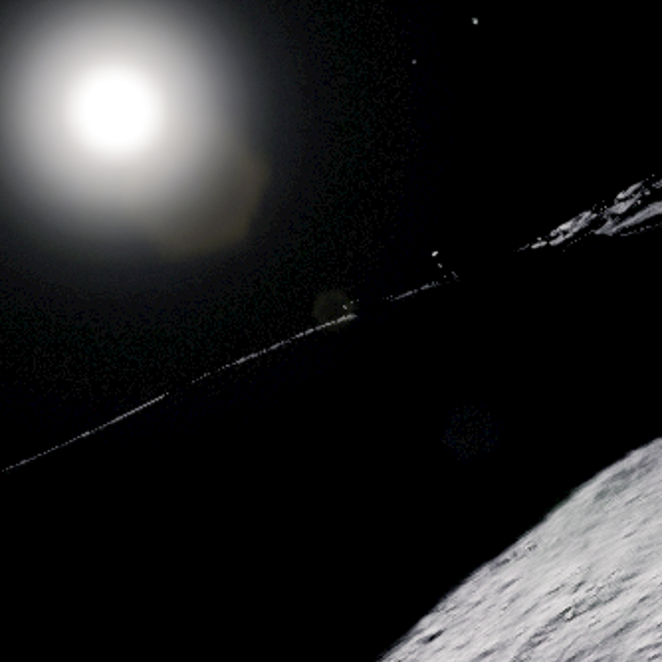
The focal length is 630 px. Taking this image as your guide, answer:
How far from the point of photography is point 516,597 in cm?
2407

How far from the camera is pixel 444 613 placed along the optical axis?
26.9 metres

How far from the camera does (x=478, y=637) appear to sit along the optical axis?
23.0 metres

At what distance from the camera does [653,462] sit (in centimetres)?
2911

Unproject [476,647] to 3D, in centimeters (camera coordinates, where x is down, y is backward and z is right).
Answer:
(1170, -2227, 543)

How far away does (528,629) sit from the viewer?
21002 mm

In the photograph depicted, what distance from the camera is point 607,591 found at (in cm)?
1995

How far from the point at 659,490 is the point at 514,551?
712 centimetres

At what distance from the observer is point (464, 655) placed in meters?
22.3

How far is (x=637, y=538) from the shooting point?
2247cm

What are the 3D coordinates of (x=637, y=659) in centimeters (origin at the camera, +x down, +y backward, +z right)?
(871, -1555, 812)

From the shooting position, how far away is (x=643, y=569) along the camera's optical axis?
19945 millimetres

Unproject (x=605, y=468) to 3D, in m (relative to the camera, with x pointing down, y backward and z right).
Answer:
(7.45, -32.12, 14.74)
